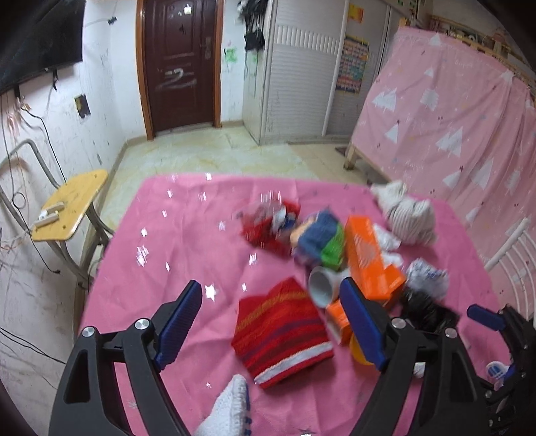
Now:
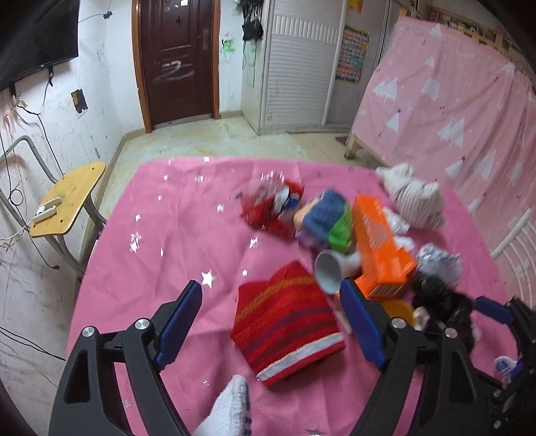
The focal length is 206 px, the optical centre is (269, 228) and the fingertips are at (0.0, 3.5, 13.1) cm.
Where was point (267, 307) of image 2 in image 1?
[264, 319]
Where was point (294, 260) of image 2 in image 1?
[290, 276]
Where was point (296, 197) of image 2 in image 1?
[292, 217]
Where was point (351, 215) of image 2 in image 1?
[343, 234]
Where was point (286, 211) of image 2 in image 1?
[283, 230]
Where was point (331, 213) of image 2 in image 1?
[324, 233]
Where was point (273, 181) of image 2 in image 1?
[272, 202]
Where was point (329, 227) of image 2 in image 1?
[321, 247]
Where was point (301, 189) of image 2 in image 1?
[298, 209]
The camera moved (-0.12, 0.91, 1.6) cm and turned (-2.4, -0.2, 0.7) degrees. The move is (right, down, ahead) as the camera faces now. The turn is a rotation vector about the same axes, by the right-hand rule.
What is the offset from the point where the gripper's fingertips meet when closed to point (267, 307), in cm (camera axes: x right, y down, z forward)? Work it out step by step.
Same point in image 1: (264, 319)
Lens distortion: small
Corrected for the turn = (264, 319) rotated by (2.4, 0.2, -0.7) degrees = (266, 309)
Shift in y = 309 - 307 = 2 px, too small to triangulate
Estimated depth ≈ 12.5 cm
Right of the camera ≈ -0.1 cm
Down from the camera ≈ 5.1 cm
Offset = (right, down, depth) - fingertips = (-0.1, 5.1, 12.5) - (0.0, 3.5, 13.1) = (-0.1, 1.6, -0.6) cm
Between the fingers? maybe
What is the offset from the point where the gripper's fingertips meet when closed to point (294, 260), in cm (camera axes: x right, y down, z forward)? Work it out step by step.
Same point in image 1: (290, 276)
Lens distortion: small
Corrected for the turn = (290, 276) rotated by (2.4, 0.2, -0.7) degrees = (291, 267)
Shift in y = 267 - 260 = 7 px, too small to triangulate
Estimated depth ≈ 15.9 cm
Right of the camera = (x - centre x) * depth / focal length = (294 - 269) * 15.9 / 206 = 1.9 cm
Down from the camera = (y - centre y) * depth / focal length = (260 - 228) * 15.9 / 206 = 2.5 cm
Offset = (right, down, depth) - fingertips = (1.9, 2.5, 15.9) - (0.0, 3.5, 13.1) = (1.9, -1.0, 2.8) cm
Between the fingers? no
